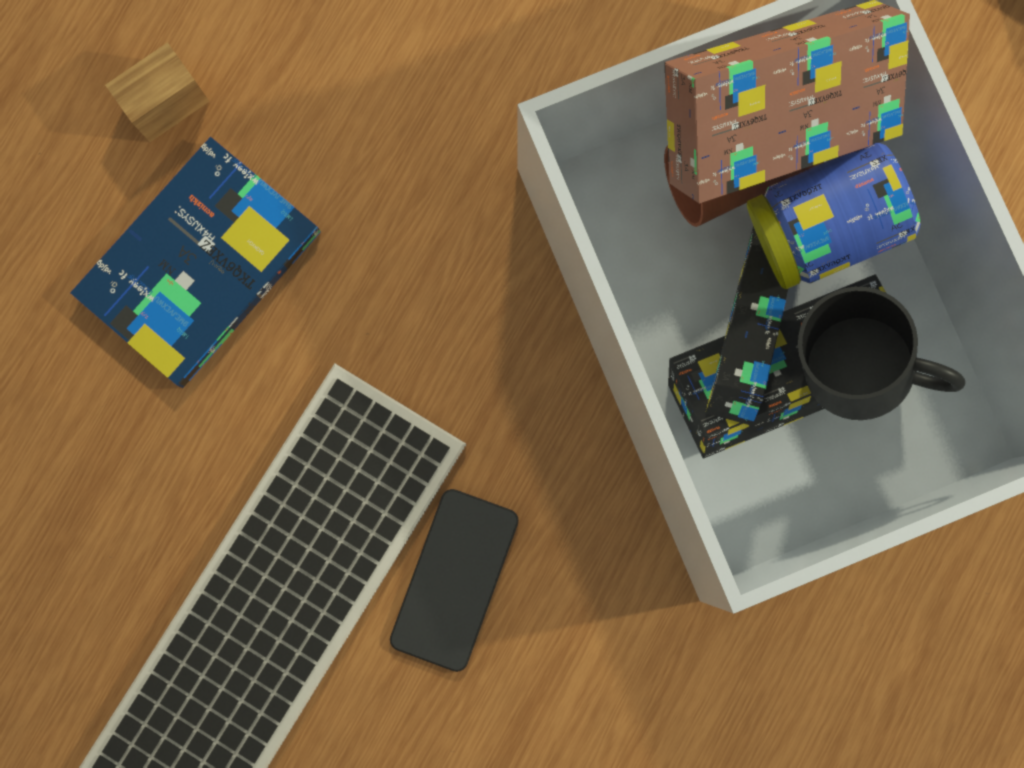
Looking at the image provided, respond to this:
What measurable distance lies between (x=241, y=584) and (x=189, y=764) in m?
0.15

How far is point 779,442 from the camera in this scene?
1.10 meters

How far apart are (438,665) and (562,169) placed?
43.3cm

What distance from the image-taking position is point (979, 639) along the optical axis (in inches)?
42.77

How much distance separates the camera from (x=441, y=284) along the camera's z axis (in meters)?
1.12

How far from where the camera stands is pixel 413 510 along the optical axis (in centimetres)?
108.6

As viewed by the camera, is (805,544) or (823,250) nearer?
(823,250)

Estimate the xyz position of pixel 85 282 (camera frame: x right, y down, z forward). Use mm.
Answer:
(-360, -86, 1104)

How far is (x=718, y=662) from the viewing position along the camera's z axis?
3.560ft

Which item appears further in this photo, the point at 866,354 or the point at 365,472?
the point at 365,472

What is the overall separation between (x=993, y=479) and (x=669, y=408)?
0.863ft

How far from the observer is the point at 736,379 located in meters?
0.99

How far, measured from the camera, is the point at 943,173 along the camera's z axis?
101.2cm

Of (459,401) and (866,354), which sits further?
(459,401)

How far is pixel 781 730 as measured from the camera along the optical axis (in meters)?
1.08

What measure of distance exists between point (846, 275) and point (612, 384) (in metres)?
0.23

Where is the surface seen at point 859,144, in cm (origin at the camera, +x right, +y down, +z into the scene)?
(25.8, -17.8, 97.2)
